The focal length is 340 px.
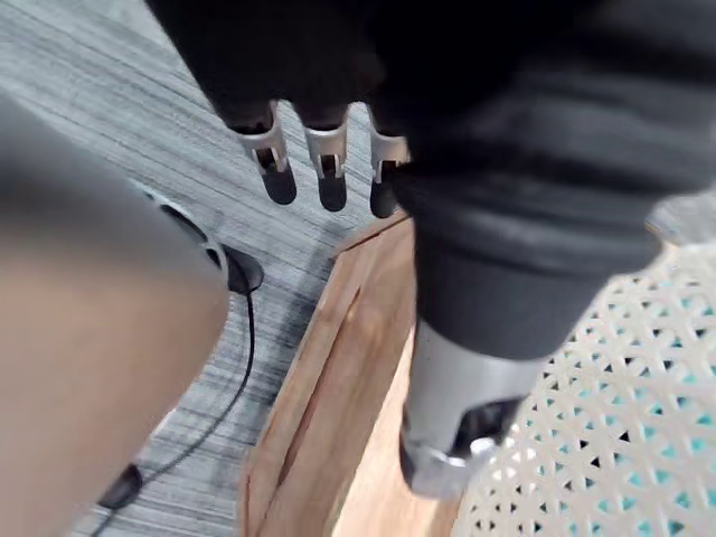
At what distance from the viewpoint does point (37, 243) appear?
8.1 centimetres

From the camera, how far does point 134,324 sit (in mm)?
107

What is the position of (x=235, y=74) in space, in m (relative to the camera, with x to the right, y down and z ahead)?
(-0.029, -0.047, 0.077)

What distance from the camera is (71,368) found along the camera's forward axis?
89 millimetres

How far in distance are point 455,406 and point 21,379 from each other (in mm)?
98

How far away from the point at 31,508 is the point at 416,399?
0.10 m

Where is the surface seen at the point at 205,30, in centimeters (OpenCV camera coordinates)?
(-3.0, -4.7, 6.4)

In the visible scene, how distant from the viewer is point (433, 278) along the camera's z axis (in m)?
0.06

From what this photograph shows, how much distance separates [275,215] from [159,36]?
0.35 meters

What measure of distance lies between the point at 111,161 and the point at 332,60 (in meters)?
0.62

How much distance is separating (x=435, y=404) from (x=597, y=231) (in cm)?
4.5

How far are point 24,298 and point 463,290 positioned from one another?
97mm

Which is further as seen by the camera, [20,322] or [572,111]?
[20,322]

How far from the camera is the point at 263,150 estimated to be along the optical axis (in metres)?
0.14

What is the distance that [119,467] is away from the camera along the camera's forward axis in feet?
0.39

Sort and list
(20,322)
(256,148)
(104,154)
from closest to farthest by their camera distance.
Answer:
1. (20,322)
2. (256,148)
3. (104,154)

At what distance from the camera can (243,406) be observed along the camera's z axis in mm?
570

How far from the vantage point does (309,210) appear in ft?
2.06

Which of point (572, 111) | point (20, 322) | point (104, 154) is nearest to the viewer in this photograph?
point (572, 111)

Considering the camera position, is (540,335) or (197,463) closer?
(540,335)

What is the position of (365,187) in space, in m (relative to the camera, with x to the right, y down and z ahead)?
(0.000, -0.185, 0.667)

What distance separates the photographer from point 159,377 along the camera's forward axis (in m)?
0.12

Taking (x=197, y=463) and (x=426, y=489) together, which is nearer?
(x=426, y=489)
